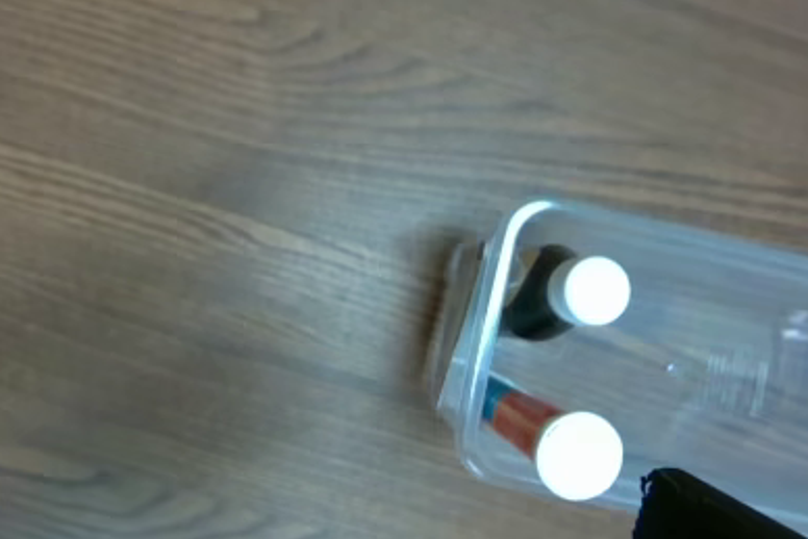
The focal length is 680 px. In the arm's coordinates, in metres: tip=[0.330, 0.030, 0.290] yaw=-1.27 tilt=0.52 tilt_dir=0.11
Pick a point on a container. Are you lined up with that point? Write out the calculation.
Container: at (775, 375)
Going straight down, the gripper lands at: (256, 340)
Offset right in the picture: about 0.321 m
Offset up in the picture: about -0.022 m
Picture right, in the arm's axes = (cos(yaw), sin(yaw)) = (cos(-1.27), sin(-1.27)) = (0.296, -0.955)
Picture up, in the arm's axes = (-sin(yaw), cos(yaw)) = (0.955, 0.296)
Move = offset right * picture right + offset up * picture up = 0.321 * (0.296, -0.955) + (-0.022) * (0.955, 0.296) = (0.074, -0.313) m
New position = tip + move = (0.330, 0.030) + (0.074, -0.313) = (0.404, -0.283) m
Distance to move = sqrt(0.074^2 + (-0.313)^2) = 0.322 m
Lined up (within 0.02 m)? 0.322 >= 0.02, so no
